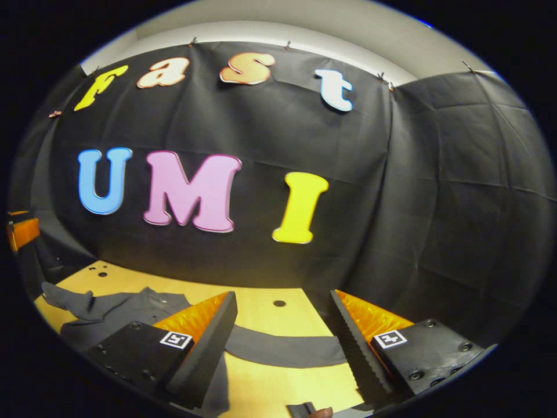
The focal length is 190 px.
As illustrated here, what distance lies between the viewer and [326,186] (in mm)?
708

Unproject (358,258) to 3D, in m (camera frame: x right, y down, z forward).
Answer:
(0.366, 0.253, 0.774)

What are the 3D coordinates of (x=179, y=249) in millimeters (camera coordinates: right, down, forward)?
(-398, 181, 659)

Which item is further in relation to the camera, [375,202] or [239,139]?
[375,202]

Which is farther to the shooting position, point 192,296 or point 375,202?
point 375,202

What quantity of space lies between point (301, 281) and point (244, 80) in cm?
103.2

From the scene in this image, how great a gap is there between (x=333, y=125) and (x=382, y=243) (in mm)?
587

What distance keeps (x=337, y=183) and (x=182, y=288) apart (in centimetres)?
82.6

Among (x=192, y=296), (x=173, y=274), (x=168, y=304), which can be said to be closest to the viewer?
(x=168, y=304)

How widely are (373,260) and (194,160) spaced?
83.3 centimetres

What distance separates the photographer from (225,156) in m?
0.608

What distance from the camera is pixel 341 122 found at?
679mm

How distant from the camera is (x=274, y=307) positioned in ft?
2.070

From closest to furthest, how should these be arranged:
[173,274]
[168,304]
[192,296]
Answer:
[168,304] → [192,296] → [173,274]

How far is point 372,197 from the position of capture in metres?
0.755

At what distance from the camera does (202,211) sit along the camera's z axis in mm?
631

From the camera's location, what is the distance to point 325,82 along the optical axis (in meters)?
0.636

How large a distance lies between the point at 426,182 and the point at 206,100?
91.7cm

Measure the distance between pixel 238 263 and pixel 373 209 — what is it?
2.125 feet

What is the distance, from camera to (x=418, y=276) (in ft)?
1.646

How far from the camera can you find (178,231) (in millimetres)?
636

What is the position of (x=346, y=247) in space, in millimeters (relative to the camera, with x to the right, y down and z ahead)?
(310, 195, 793)
